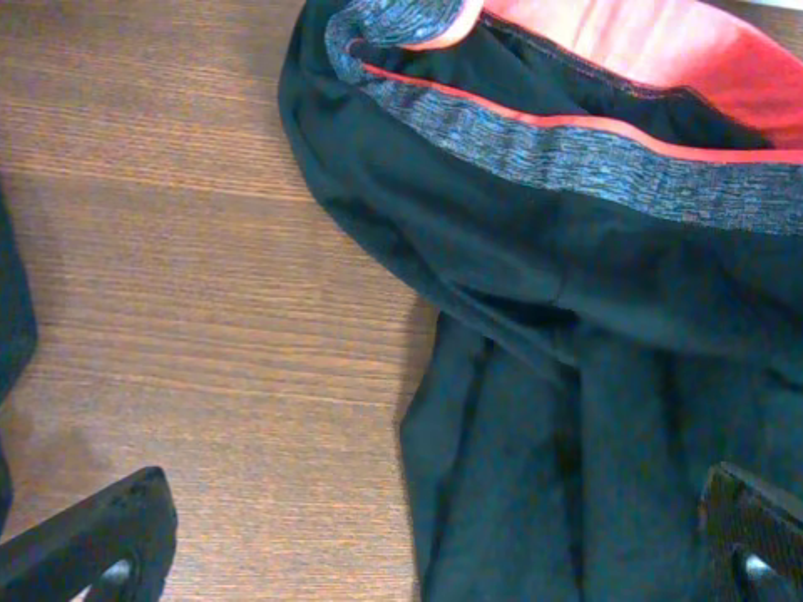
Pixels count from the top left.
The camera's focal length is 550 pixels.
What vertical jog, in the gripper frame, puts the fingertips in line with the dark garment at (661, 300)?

Down by 4.9 centimeters.

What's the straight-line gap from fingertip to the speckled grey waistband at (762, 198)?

27.4 centimeters.

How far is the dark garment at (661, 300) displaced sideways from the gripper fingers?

Right by 11.3 centimeters.

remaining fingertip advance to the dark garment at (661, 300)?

17.9 centimeters.

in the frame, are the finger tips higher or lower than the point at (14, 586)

Higher.

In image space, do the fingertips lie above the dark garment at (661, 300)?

No.

